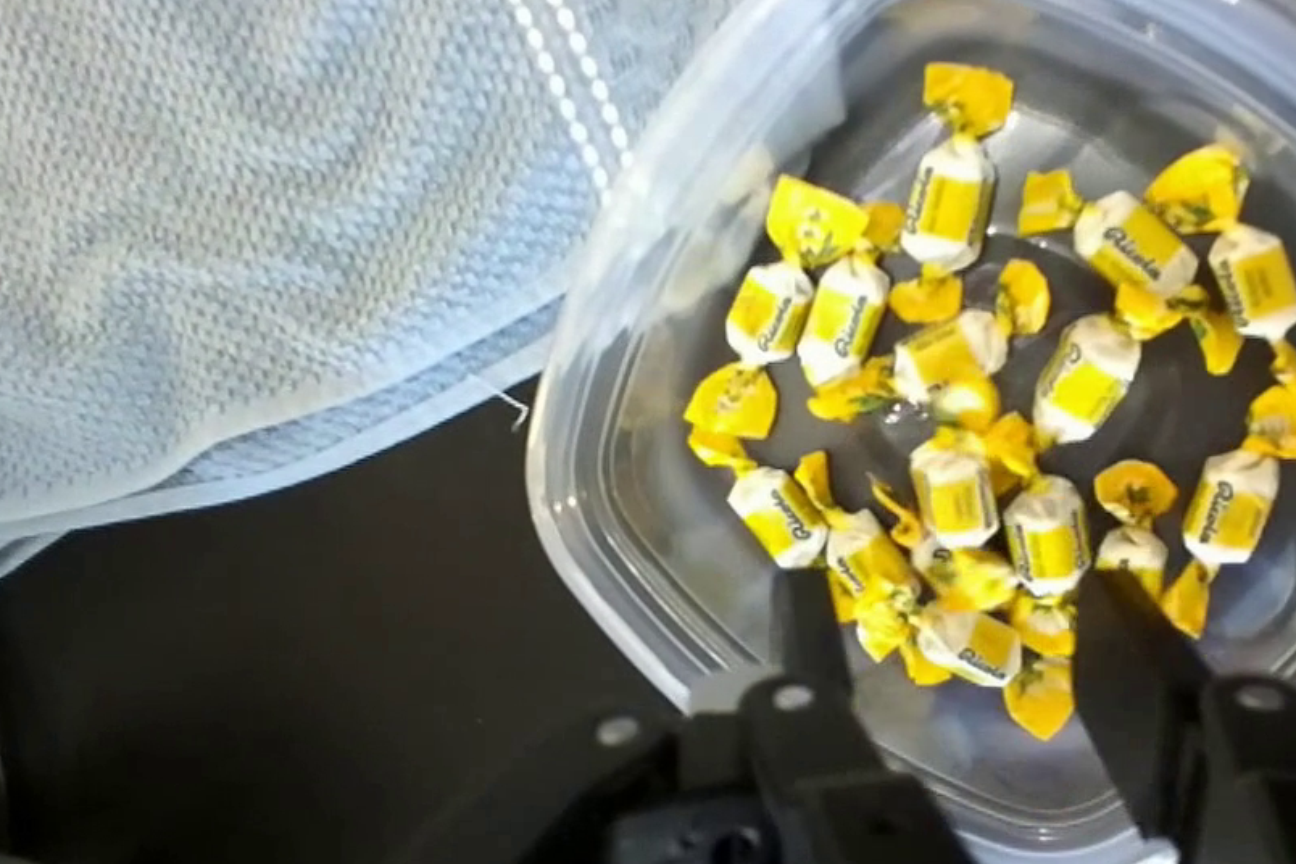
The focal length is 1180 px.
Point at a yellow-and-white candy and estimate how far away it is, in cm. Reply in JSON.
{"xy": [1090, 371], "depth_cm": 24.7}
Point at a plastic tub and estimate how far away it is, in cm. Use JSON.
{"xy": [1163, 57], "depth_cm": 20.3}
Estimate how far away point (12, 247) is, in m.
0.32
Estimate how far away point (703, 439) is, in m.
0.28
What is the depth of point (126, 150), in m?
0.30
